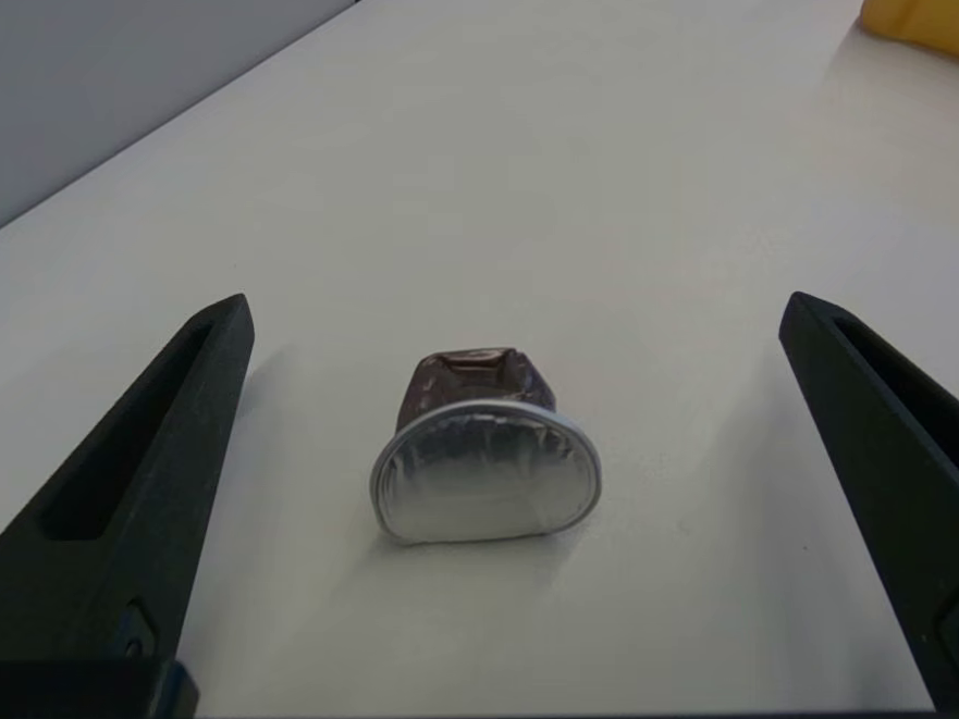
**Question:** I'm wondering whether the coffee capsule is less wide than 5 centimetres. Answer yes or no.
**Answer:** yes

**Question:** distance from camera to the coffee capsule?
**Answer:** 10.7 centimetres

